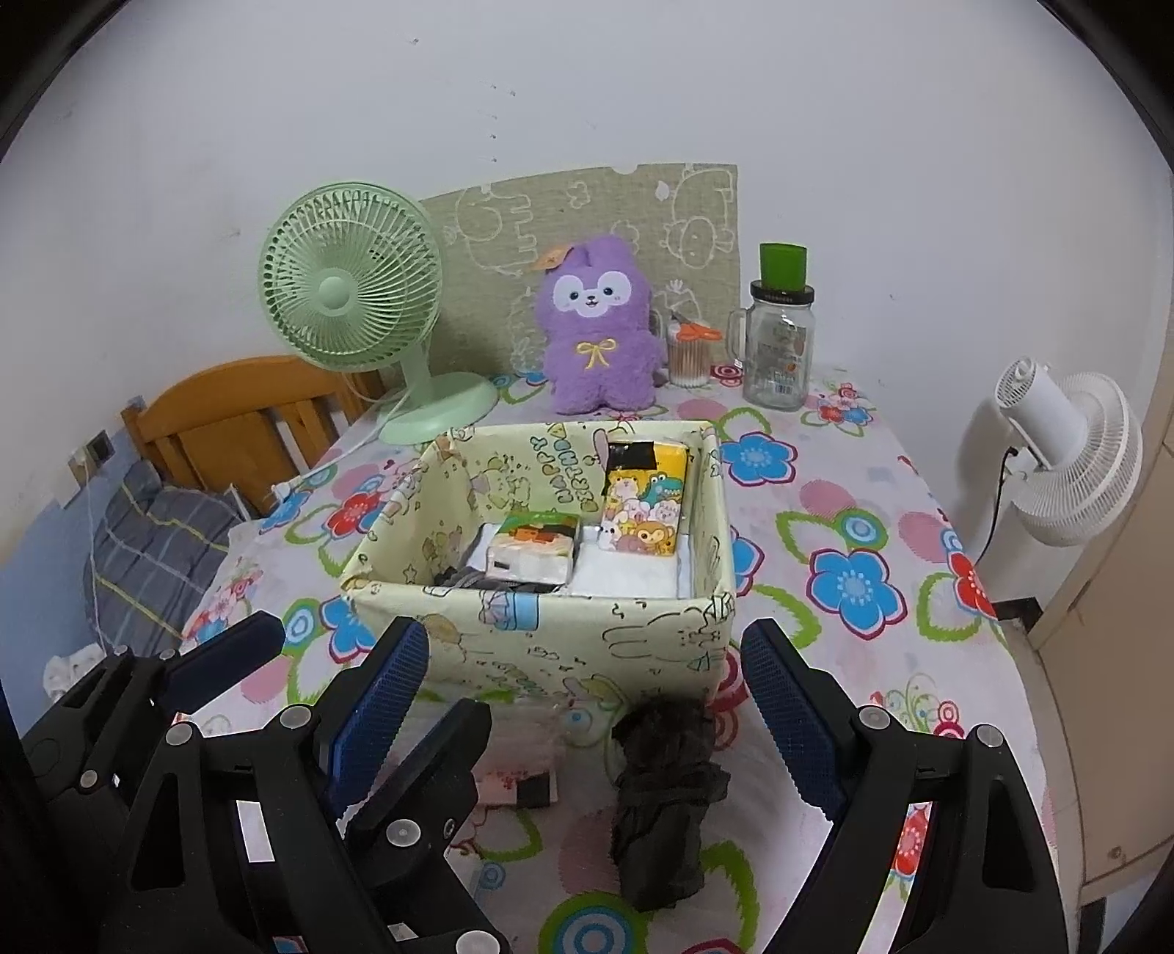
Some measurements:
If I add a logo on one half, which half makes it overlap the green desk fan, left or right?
left
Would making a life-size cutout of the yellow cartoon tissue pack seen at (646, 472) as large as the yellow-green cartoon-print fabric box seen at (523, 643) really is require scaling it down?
no
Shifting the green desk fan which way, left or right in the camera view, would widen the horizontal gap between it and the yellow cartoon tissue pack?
left
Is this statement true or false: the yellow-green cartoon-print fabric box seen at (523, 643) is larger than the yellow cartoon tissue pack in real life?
true
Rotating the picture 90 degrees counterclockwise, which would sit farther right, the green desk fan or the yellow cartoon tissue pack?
the yellow cartoon tissue pack
